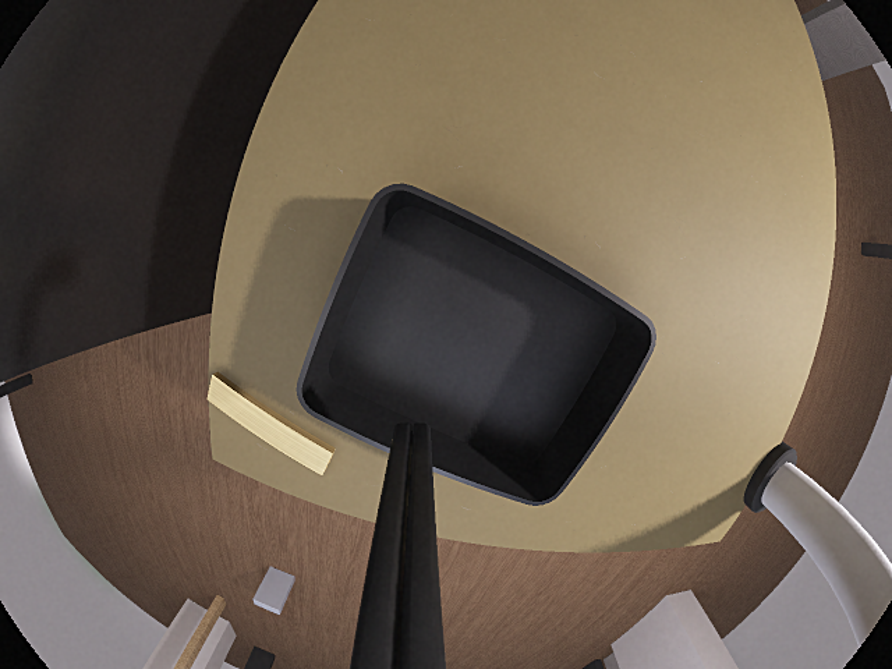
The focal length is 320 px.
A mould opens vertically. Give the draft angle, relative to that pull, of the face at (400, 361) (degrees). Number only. 90
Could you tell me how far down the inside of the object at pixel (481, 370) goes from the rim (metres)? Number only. 0.04
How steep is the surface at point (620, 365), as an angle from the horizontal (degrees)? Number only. 90
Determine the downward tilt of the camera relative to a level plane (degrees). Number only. 78
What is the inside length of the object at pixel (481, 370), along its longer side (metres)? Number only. 0.15
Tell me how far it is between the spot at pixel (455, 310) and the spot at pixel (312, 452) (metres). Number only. 0.14
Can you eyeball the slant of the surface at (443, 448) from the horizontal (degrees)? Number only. 90
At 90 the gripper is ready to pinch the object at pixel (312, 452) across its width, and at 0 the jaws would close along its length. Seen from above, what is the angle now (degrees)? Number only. 29
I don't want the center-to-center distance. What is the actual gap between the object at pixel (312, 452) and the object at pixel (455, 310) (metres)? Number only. 0.05
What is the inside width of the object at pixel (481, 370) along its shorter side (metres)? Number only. 0.12
